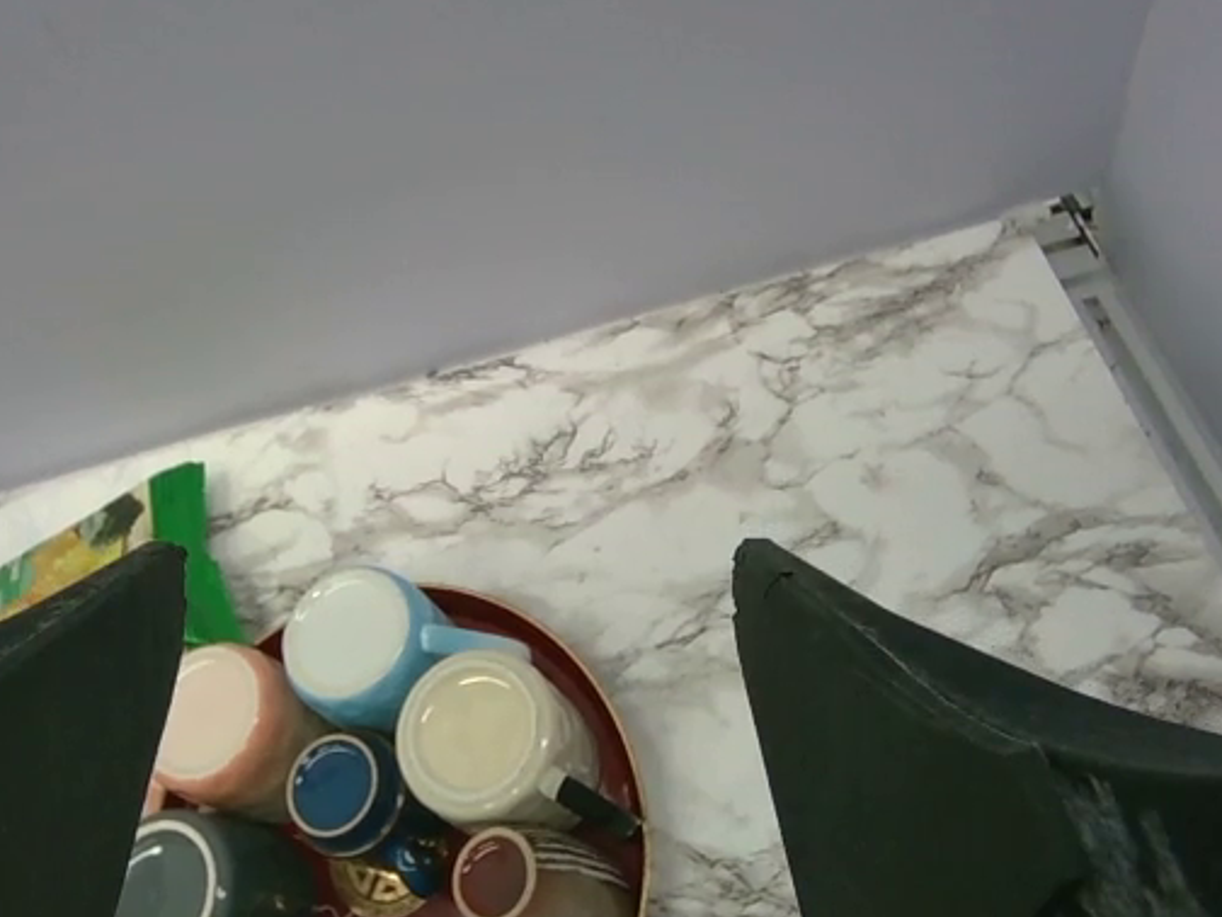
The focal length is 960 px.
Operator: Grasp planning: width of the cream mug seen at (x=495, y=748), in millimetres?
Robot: 74 millimetres
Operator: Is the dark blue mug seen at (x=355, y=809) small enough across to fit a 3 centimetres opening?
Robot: no
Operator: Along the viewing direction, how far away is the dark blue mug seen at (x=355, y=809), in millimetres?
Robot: 464 millimetres
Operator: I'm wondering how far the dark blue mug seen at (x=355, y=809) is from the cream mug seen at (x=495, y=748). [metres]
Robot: 0.077 metres
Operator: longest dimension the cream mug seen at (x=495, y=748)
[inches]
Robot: 4.1 inches
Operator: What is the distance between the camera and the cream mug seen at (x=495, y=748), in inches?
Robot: 17.8 inches
